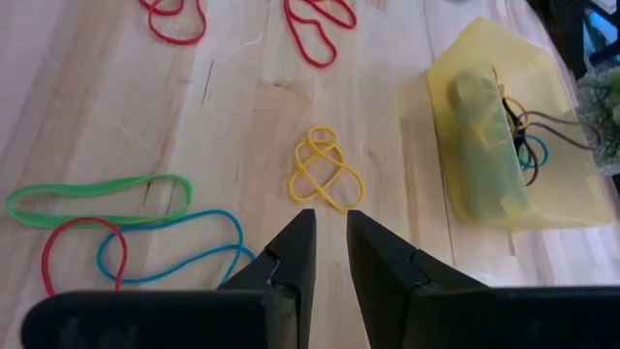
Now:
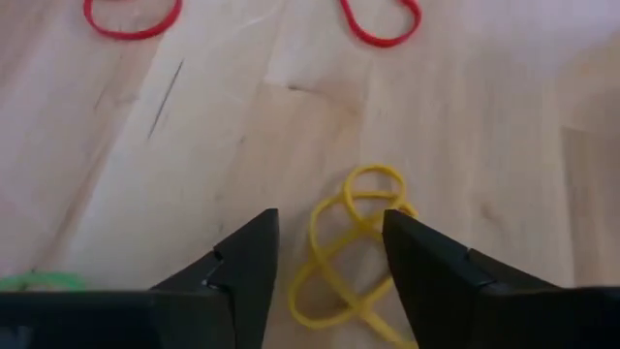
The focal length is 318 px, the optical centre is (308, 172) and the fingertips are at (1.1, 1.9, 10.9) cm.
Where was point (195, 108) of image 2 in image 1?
[225, 90]
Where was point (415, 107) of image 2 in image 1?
[336, 100]
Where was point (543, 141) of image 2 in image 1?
[393, 122]
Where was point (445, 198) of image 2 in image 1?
[352, 145]
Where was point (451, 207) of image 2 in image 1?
[355, 150]
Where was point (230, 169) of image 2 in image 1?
[249, 126]
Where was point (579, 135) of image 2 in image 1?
[407, 121]
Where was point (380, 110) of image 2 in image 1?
[320, 101]
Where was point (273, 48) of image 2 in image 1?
[263, 61]
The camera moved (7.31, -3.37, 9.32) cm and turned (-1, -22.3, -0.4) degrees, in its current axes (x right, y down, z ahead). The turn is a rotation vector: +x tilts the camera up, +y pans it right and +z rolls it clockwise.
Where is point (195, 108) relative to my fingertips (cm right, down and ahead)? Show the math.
In image 1: (225, 90)
Lens distortion: small
With the camera's turn undone = (225, 90) rotated by (1, 22.3, 0.4) degrees = (351, 86)
Shift in x = 351 − 195 = 156 px
Pixels from centre = 351 − 308 = 43 px
Depth = (focal length × move right − pixels from centre × move ahead) ÷ shift = (318 × 7.31 − 43 × 9.32) ÷ 156 = (2324.58 − 400.76) ÷ 156 = 1923.82 ÷ 156 = 12.3 cm
Right of the camera = (x − centre x) × depth ÷ focal length = (195 − 308) × 12.3 ÷ 318 = -4.4 cm
Down from the camera = (y − centre y) × depth ÷ focal length = (108 − 172) × 12.3 ÷ 318 = -2.5 cm
From the fingertips = (right, down, depth) − fingertips = (-4.4, -2.5, 12.3) − (1.1, 1.9, 10.9) = (-5.5, -4.4, 1.4) cm
Between the fingers? no
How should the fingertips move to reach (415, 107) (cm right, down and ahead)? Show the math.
In image 1: (336, 100)
Lens distortion: small
With the camera's turn undone = (336, 100) rotated by (1, 22.3, 0.4) degrees = (473, 86)
Shift in x = 473 − 415 = 58 px
Pixels from centre = 473 − 308 = 165 px
Depth = (focal length × move right − pixels from centre × move ahead) ÷ shift = (318 × 7.31 − 165 × 9.32) ÷ 58 = (2324.58 − 1537.8) ÷ 58 = 786.78 ÷ 58 = 13.6 cm
Right of the camera = (x − centre x) × depth ÷ focal length = (415 − 308) × 13.6 ÷ 318 = 4.6 cm
Down from the camera = (y − centre y) × depth ÷ focal length = (107 − 172) × 13.6 ÷ 318 = -2.8 cm
From the fingertips = (right, down, depth) − fingertips = (4.6, -2.8, 13.6) − (1.1, 1.9, 10.9) = (3.5, -4.7, 2.7) cm
Between the fingers? no
